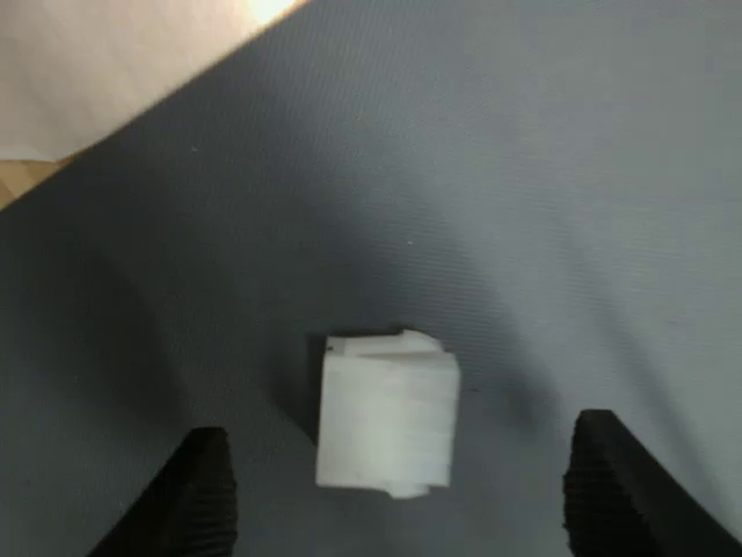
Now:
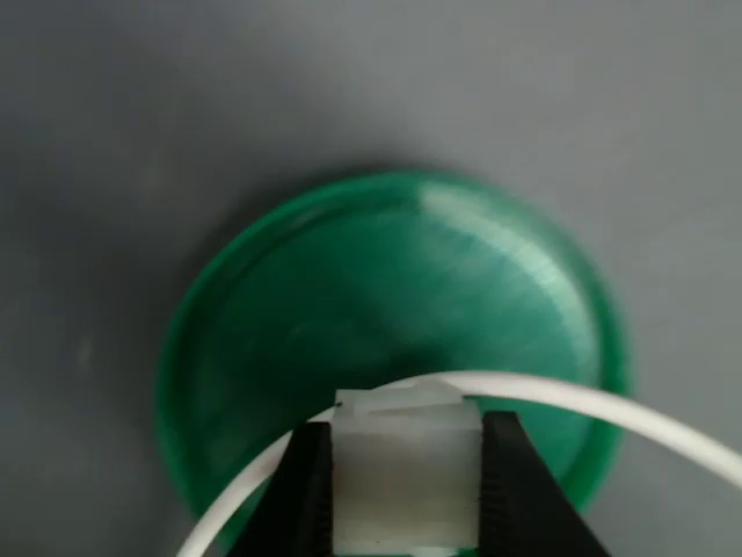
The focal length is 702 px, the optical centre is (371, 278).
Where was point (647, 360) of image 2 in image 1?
out of view
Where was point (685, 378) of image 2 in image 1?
out of view
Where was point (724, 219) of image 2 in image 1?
out of view
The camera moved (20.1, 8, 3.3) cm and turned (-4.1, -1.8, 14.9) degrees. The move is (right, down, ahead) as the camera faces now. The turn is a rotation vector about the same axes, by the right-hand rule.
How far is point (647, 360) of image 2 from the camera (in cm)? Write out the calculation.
Match in image 1: out of view, so can't triangulate
Estimated depth ≈ 14.6 cm
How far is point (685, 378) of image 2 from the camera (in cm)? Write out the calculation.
Match in image 1: out of view, so can't triangulate
Estimated depth ≈ 14.7 cm
